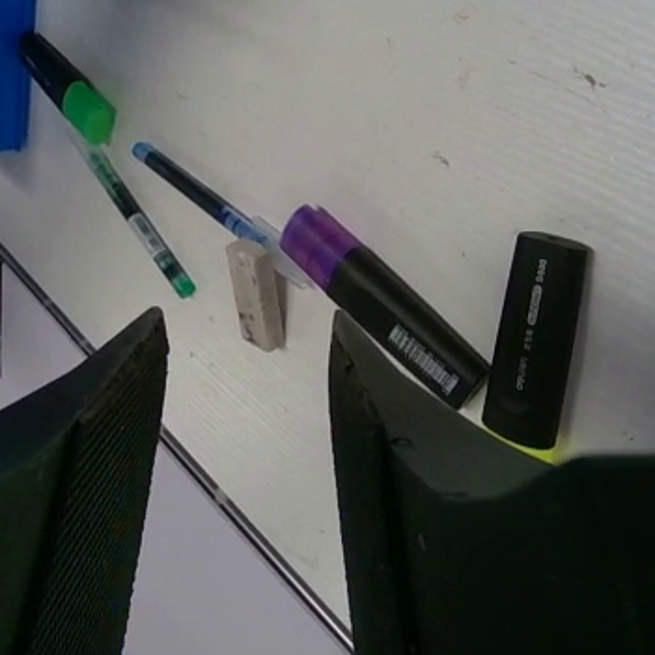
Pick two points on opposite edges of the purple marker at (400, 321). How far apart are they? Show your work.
Real size ~ 10.5 cm
Endpoints: (292, 217), (473, 391)
Size in the image = sqrt((473 - 292)**2 + (391 - 217)**2) = 251 px
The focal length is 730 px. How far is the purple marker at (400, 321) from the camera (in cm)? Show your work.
Depth = focal length * real size / size in the image = 730 * 10.5 / 251 = 30.5 cm
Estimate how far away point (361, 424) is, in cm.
8.9
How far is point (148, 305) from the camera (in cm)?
45.0
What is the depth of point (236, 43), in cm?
34.4
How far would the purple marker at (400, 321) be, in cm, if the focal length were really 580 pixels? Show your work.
Depth = focal length * real size / size in the image = 580 * 10.5 / 251 = 24.3 cm
